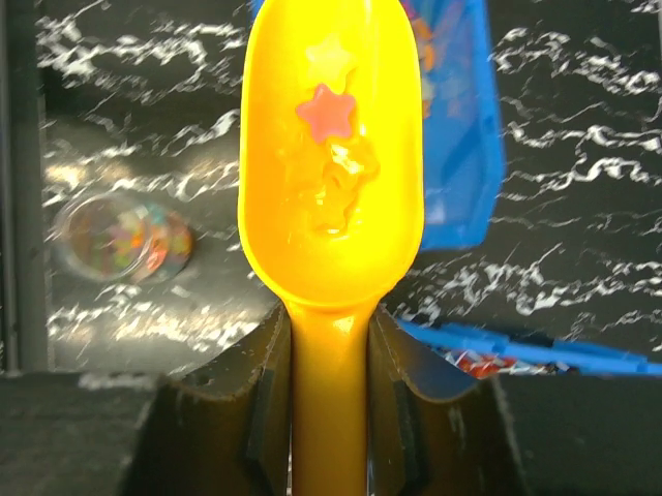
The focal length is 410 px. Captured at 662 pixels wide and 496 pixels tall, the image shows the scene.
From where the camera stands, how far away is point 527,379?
1.33 inches

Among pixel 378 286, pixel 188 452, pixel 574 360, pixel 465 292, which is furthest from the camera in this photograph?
pixel 465 292

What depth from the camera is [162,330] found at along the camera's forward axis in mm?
403

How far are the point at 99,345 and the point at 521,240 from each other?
0.459 metres

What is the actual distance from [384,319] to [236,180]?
1.095ft

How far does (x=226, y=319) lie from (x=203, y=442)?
37.5 centimetres

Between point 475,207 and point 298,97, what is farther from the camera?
point 475,207

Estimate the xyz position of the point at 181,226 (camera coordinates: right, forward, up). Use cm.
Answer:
(-14.6, 38.3, 2.4)

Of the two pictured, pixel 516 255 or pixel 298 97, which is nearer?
pixel 298 97

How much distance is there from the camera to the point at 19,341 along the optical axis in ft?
1.273

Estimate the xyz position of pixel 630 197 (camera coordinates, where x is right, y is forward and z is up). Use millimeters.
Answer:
(351, 476, 65)

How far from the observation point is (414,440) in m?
0.054

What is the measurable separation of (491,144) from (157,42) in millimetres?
356

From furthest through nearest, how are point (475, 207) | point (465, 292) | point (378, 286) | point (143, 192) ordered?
point (465, 292), point (143, 192), point (475, 207), point (378, 286)

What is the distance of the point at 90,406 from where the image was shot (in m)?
0.033

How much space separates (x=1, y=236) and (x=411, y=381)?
462 mm

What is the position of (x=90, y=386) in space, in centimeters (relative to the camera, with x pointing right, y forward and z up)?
(-2.1, 3.4, -1.1)

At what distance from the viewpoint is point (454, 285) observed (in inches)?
17.45

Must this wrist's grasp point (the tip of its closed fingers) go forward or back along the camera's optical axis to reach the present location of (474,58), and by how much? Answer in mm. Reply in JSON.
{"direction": "forward", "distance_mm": 109}

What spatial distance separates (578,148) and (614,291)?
17.3 centimetres

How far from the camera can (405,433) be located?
62 mm

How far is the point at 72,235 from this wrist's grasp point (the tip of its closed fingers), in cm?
22.1

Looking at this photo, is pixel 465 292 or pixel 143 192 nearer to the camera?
pixel 143 192

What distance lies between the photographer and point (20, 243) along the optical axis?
390 mm

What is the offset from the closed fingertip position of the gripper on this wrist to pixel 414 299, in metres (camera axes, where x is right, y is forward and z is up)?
(0.087, 0.288, -0.031)

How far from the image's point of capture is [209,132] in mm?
416

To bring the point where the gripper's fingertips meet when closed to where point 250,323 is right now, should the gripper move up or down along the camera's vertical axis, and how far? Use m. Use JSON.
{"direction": "down", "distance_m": 0.054}
